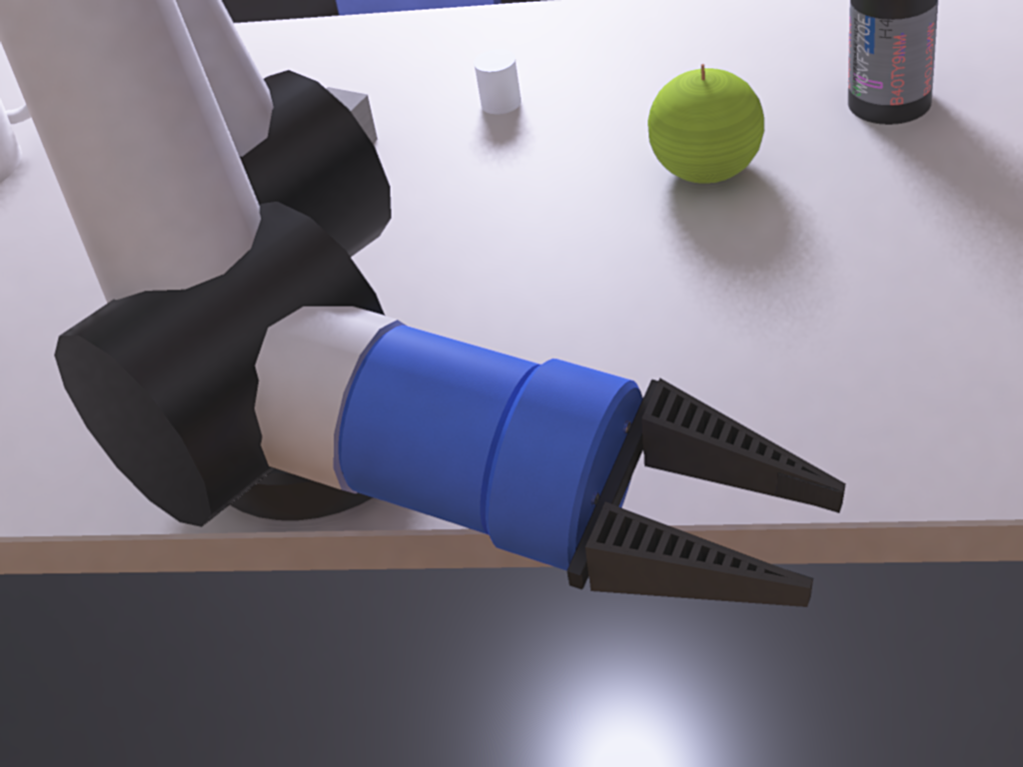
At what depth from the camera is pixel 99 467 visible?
0.847 metres

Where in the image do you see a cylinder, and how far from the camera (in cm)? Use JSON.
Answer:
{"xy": [498, 81], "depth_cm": 104.4}

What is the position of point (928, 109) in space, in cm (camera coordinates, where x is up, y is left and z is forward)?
(17.9, -27.3, 99.7)

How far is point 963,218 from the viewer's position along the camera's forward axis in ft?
2.986

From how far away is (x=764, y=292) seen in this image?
2.899ft

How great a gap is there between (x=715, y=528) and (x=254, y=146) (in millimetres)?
290

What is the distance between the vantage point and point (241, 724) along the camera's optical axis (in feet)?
5.103

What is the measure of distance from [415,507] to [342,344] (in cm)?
7.0

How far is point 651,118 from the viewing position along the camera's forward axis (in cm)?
94.7

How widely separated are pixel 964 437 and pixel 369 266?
1.240ft

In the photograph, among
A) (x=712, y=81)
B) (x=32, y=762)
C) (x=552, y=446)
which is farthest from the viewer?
(x=32, y=762)

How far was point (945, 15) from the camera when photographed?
3.549 ft

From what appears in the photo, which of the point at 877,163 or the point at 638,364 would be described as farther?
the point at 877,163

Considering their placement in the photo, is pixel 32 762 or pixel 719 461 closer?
pixel 719 461

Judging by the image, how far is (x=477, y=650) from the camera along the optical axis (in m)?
1.586

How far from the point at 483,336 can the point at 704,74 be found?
215 mm

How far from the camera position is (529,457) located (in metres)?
0.559

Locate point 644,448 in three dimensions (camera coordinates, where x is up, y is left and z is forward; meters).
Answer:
(-0.026, -0.053, 0.601)
